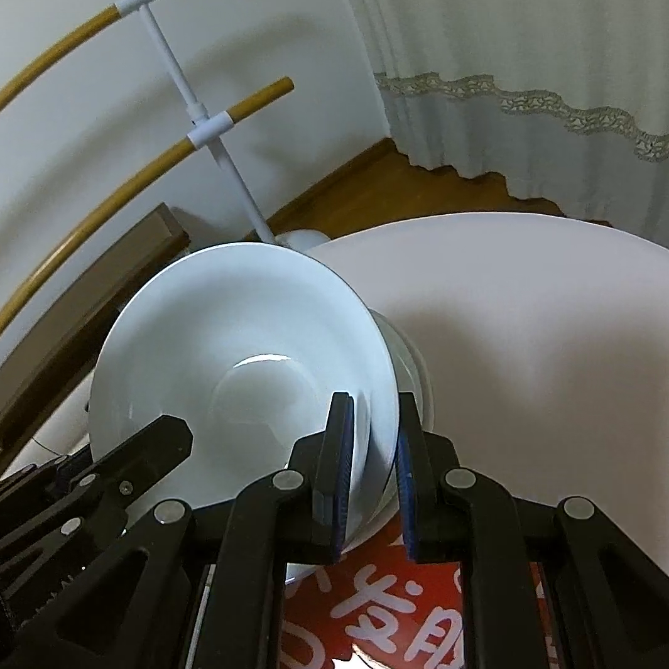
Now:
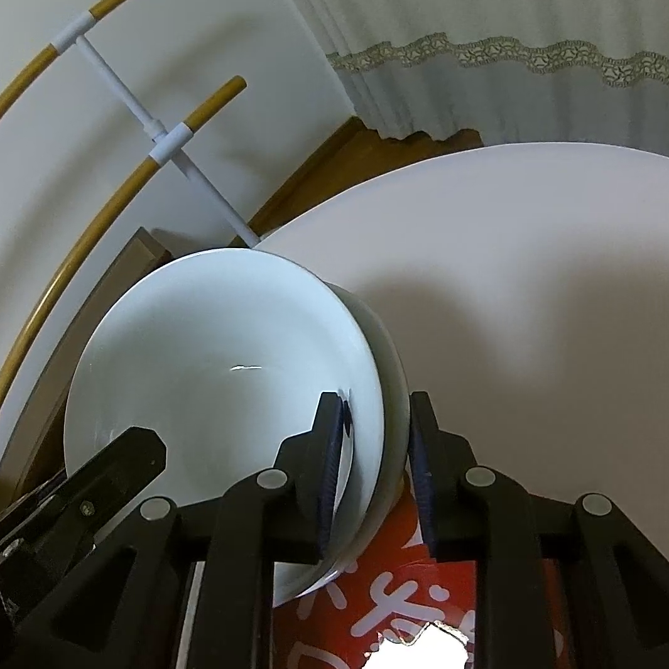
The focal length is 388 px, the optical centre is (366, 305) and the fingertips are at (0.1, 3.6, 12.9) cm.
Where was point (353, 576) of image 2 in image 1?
[340, 565]
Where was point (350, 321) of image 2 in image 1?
[374, 328]
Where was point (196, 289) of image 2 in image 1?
[227, 278]
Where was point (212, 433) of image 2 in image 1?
[229, 421]
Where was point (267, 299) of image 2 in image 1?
[296, 296]
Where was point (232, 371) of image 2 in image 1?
[253, 360]
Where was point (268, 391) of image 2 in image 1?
[286, 384]
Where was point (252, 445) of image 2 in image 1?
[267, 438]
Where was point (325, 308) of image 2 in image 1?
[350, 312]
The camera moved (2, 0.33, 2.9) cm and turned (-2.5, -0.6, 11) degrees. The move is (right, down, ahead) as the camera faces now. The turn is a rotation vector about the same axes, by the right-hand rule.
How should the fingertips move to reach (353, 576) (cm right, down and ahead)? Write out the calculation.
In image 1: (340, 565)
Lens distortion: too large to triangulate
Depth ~ 14.6 cm
Right of the camera ~ -0.6 cm
Down from the camera ~ 12.4 cm
From the fingertips = (right, down, depth) - fingertips = (-0.6, 12.4, 14.6) - (0.1, 3.6, 12.9) = (-0.7, 8.8, 1.7) cm
Between the fingers? no
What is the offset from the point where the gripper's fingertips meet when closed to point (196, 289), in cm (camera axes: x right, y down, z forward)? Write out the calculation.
In image 1: (227, 278)
Lens distortion: too large to triangulate
Depth ~ 15.1 cm
Right of the camera ~ -7.1 cm
Down from the camera ~ -0.7 cm
From the fingertips = (right, down, depth) - fingertips = (-7.1, -0.7, 15.1) - (0.1, 3.6, 12.9) = (-7.2, -4.3, 2.2) cm
Between the fingers? no
